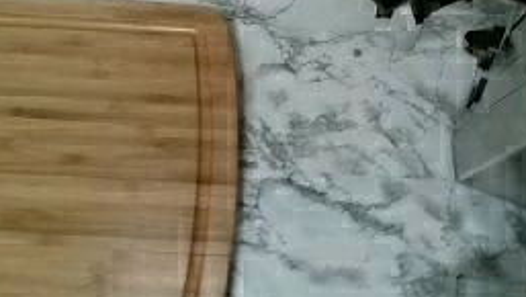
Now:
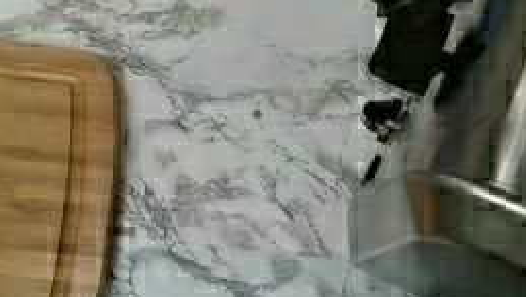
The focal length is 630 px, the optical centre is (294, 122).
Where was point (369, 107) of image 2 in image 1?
[469, 35]
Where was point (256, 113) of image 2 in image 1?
[357, 53]
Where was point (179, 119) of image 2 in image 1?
[287, 62]
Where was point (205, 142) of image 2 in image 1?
[312, 81]
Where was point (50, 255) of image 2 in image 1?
[190, 185]
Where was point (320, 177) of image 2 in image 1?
[419, 107]
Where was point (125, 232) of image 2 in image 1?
[249, 165]
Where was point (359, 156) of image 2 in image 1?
[455, 86]
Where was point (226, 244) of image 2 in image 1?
[339, 171]
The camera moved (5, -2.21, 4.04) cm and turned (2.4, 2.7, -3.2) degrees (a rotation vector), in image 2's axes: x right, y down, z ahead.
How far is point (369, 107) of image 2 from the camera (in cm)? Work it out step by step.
Same point in image 1: (469, 35)
Lens distortion: small
Corrected for the turn = (469, 35) rotated by (-2.4, -2.7, 3.2) degrees = (440, 72)
Disparity in x = 440 - 369 = 71 px
Pixels from centre = 440 - 294 = 146 px
Depth = (focal length × move right - pixels from centre × move ahead) / disparity = (630 × 5 - 146 × 4.04) / 71 = (3150 - 589.84) / 71 = 2560.16 / 71 = 36.1 cm
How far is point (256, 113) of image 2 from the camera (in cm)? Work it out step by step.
Same point in image 1: (357, 53)
Lens distortion: small
Corrected for the turn = (357, 53) rotated by (-2.4, -2.7, 3.2) degrees = (330, 83)
Disparity in x = 330 - 256 = 74 px
Pixels from centre = 330 - 294 = 36 px
Depth = (focal length × move right - pixels from centre × move ahead) / disparity = (630 × 5 - 36 × 4.04) / 74 = (3150 - 145.44) / 74 = 3004.56 / 74 = 40.6 cm
